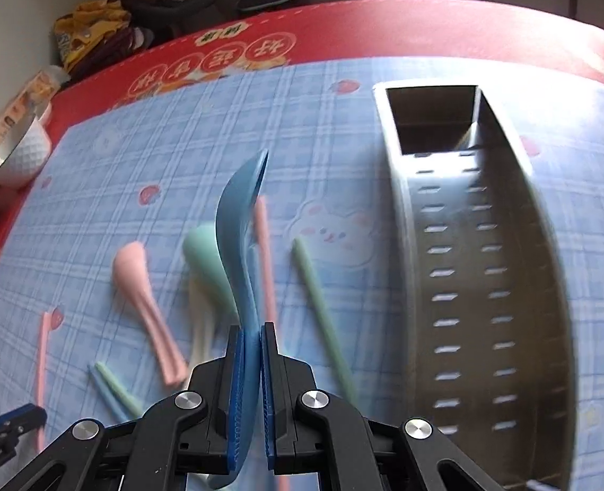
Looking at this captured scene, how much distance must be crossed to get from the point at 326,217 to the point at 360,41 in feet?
0.849

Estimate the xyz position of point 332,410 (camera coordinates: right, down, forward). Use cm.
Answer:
(0.8, 3.9, 7.1)

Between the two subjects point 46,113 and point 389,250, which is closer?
point 389,250

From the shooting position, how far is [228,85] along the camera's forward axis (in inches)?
14.00

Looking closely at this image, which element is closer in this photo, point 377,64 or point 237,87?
point 377,64

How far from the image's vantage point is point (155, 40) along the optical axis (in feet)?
2.686

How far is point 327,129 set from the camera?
0.908ft

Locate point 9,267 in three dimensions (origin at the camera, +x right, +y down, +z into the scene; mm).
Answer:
(-404, 27, 321)

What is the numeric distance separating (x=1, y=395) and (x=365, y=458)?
0.407 metres

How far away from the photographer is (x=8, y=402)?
0.714 ft

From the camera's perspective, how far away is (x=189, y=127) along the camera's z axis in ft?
1.091

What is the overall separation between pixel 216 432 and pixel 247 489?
0.136 m

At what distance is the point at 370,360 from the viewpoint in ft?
0.590

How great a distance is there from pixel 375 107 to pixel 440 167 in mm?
90

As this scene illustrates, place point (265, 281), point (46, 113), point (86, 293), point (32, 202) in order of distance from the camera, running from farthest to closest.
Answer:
1. point (46, 113)
2. point (32, 202)
3. point (86, 293)
4. point (265, 281)

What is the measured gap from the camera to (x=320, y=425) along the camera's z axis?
0.224 feet

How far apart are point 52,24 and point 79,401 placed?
45.97 inches

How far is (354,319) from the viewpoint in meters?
0.194

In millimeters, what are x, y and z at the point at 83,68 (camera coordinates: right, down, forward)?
(-560, -493, 640)

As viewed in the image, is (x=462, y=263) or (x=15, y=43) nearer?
(x=462, y=263)

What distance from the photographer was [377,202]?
0.751ft

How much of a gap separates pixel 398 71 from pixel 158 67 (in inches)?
15.49

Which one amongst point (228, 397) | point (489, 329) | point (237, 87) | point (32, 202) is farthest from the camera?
point (32, 202)
